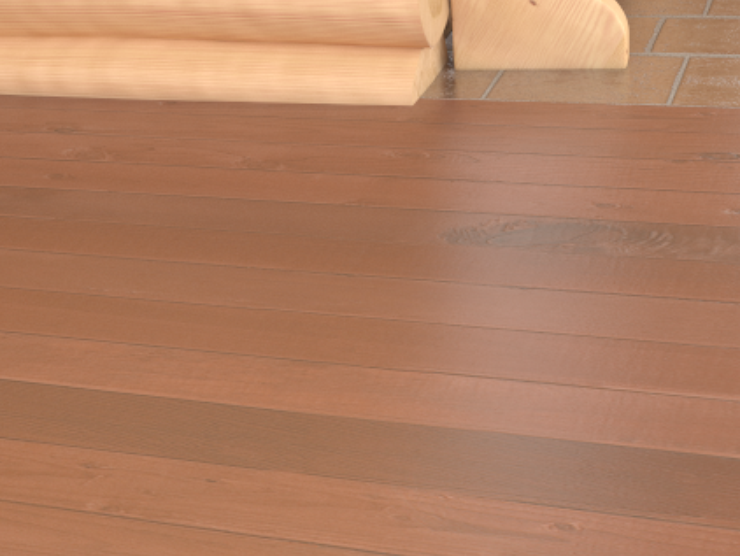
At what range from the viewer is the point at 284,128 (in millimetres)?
4364

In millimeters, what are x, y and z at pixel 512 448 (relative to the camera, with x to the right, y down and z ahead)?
(255, 304, 2806)

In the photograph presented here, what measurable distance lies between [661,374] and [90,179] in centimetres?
178

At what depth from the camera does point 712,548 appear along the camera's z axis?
2507 mm

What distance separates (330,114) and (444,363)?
4.95ft

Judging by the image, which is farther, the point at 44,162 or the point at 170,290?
the point at 44,162

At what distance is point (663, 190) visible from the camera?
3.79m

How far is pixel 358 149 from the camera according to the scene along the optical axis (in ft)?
13.7

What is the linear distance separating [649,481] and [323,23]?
7.10 feet

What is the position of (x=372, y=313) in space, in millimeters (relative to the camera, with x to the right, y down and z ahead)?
(5, 75, 3315)

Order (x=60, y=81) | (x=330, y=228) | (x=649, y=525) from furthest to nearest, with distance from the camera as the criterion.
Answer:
1. (x=60, y=81)
2. (x=330, y=228)
3. (x=649, y=525)

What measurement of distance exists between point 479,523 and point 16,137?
2365 millimetres

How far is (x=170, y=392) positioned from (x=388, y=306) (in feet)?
1.76

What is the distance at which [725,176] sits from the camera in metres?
3.84

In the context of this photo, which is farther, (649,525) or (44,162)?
(44,162)

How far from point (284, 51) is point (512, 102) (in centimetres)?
70

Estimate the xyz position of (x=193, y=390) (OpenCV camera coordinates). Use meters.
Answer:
(-0.35, 0.22, 3.07)

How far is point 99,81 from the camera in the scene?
15.4 feet

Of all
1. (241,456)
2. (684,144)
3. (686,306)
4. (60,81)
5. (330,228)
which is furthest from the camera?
(60,81)

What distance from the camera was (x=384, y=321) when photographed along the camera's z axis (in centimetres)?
328

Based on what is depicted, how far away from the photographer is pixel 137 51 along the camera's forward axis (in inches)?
185

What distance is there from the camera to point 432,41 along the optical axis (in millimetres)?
4469

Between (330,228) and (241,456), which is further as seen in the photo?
(330,228)
